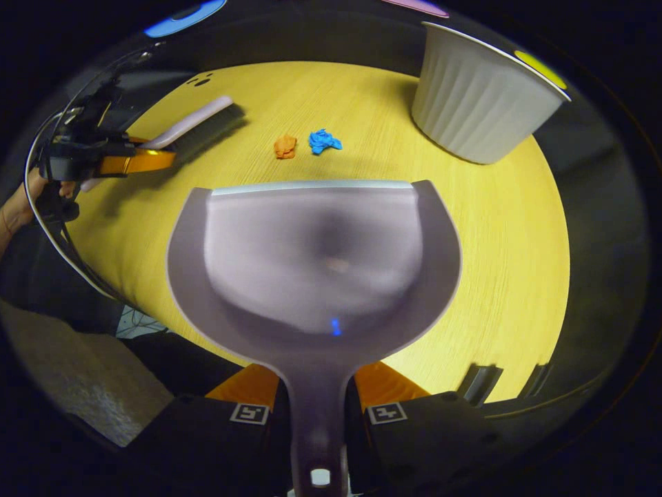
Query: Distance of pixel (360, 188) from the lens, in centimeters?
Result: 18.0 cm
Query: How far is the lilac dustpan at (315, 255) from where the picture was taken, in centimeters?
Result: 17.6 cm
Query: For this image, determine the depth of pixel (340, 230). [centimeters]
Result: 18.0 cm
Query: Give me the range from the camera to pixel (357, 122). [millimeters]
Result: 302 mm
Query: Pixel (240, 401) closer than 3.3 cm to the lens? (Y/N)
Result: N
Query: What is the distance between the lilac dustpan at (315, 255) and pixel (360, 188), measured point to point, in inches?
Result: 2.9 in
